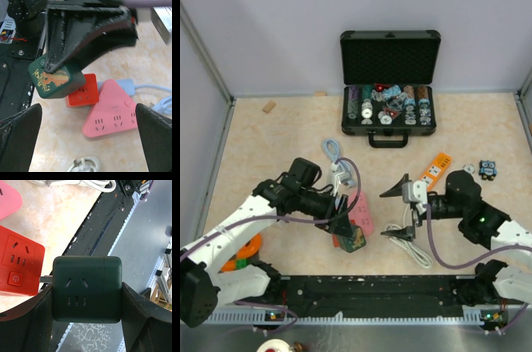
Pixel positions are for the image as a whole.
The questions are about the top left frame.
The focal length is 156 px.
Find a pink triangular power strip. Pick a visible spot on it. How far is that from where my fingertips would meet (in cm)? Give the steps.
Where the fingertips would meet: pixel (88, 108), depth ≈ 14.9 cm
Pink triangular power strip: pixel (112, 114), depth ≈ 33.2 cm
Forward = object depth - fingertip depth = 33.2 - 14.9 = 18.3 cm
Right of the fingertips ≈ 4.5 cm
Down from the fingertips ≈ 3.9 cm
Straight-line distance = sqrt(forward^2 + right^2 + down^2) = sqrt(18.3^2 + 4.5^2 + 3.9^2) = 19.2 cm
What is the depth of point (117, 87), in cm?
34.8
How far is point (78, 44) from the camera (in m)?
0.185
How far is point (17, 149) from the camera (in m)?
0.099
